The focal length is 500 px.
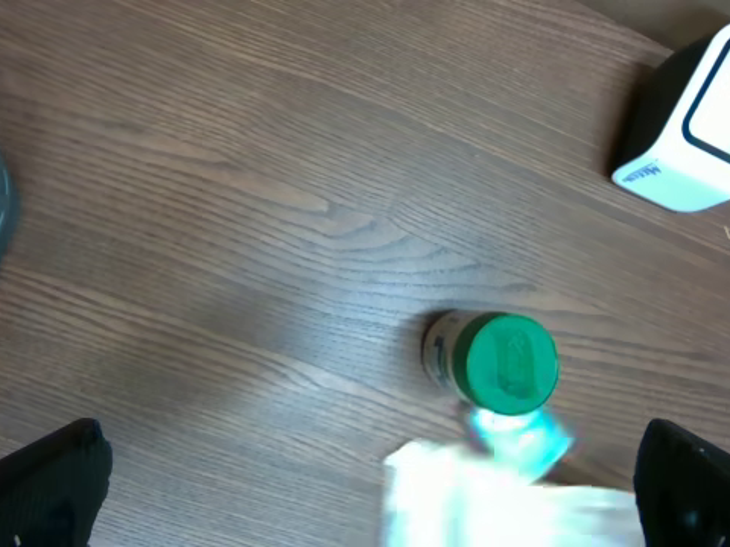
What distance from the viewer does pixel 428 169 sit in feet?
1.316

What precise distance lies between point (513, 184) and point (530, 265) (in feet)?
0.226

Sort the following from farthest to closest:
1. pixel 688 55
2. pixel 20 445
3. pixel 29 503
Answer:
pixel 688 55 → pixel 20 445 → pixel 29 503

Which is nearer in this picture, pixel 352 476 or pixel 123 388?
pixel 123 388

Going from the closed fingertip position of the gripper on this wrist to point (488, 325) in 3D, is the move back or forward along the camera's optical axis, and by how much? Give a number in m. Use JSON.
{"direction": "forward", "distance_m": 0.220}

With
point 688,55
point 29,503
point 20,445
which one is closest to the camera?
point 29,503

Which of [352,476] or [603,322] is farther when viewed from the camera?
[603,322]

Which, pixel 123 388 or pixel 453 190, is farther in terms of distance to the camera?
pixel 453 190

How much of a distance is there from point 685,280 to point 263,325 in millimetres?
373

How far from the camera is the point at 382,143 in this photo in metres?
0.394

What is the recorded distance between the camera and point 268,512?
1.182 feet

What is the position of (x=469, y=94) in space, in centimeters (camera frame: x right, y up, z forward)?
(8.6, 14.8, 41.2)

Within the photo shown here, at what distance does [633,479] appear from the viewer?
83mm

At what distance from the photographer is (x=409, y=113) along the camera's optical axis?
1.313 ft

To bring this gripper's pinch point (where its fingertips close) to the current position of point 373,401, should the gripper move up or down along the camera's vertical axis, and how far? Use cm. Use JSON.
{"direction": "down", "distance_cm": 6.5}

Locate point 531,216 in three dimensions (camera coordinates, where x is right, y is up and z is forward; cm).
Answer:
(14.0, 4.8, 41.9)

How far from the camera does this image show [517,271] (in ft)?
1.357

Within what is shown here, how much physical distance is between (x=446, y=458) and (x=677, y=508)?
1.099 feet

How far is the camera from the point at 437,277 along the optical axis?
39.8cm

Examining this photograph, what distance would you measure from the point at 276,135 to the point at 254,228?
0.241 feet

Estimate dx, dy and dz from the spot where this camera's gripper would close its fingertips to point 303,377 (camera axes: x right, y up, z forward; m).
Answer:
(-0.043, -0.044, 0.276)

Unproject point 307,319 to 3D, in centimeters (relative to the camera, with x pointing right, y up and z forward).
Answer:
(-4.3, -3.5, 37.4)

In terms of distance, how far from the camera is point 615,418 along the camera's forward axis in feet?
1.399

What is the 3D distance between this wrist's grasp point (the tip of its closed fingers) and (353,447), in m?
0.298

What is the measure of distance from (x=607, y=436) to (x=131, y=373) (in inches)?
15.20

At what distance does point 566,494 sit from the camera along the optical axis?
0.413 metres

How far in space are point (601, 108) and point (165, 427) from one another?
1.456 ft
